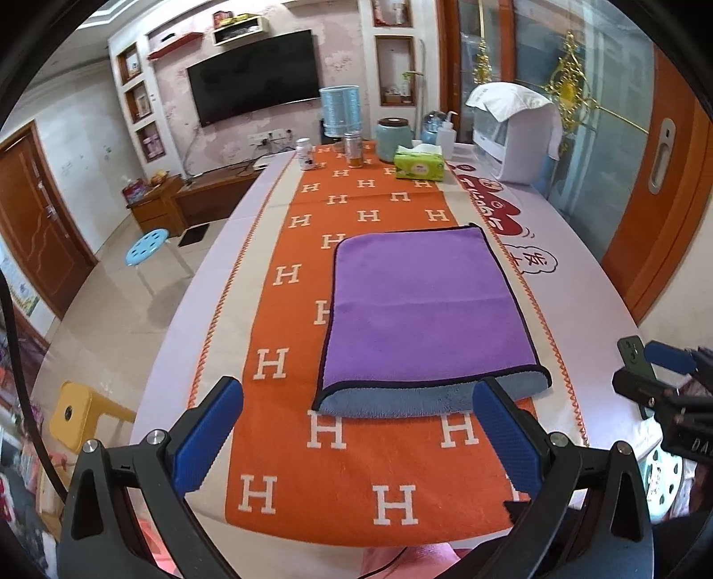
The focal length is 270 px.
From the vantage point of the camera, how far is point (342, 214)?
58.5cm

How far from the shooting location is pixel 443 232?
50.5 centimetres

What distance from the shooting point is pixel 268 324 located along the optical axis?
0.398 m

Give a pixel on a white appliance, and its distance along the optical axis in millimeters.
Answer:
[522, 138], 540 millimeters

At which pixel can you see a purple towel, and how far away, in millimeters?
(418, 302), 396 millimeters

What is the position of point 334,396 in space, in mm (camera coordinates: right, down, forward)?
(-23, 105, 292)

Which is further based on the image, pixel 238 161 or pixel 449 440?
pixel 238 161

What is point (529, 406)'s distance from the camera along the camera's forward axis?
10.80 inches

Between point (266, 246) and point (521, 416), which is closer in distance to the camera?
point (521, 416)

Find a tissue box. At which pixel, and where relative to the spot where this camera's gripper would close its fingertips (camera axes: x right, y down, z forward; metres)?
[420,165], offset (0.173, -0.395, 0.519)

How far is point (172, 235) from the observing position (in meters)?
2.134

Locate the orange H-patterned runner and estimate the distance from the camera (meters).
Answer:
(285, 275), 0.467 meters

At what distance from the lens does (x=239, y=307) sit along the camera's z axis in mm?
426

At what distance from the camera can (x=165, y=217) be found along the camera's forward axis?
197.7 centimetres

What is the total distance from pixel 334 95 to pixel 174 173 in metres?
2.241

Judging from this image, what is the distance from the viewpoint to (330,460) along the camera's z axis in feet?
0.865

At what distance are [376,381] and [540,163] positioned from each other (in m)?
0.777

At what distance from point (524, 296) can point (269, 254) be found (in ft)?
1.543

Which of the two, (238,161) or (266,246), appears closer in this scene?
(266,246)

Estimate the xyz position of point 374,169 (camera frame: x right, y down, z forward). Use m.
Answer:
(0.059, -0.393, 0.749)

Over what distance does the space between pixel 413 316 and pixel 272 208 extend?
468 millimetres
